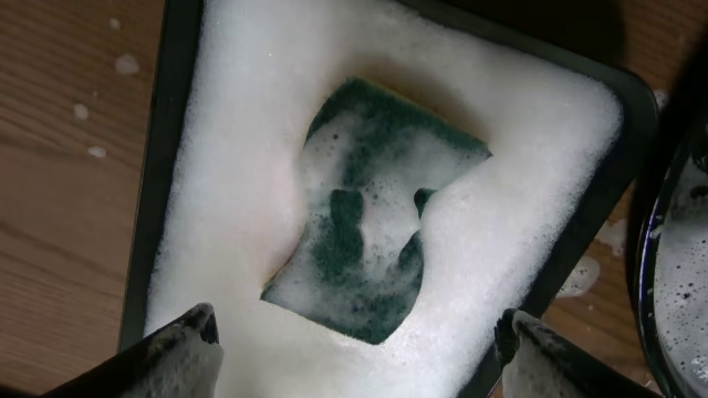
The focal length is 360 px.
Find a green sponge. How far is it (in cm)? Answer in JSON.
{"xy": [371, 221], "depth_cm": 16.7}
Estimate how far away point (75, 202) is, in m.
0.203
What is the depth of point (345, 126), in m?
0.155
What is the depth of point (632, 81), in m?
0.155
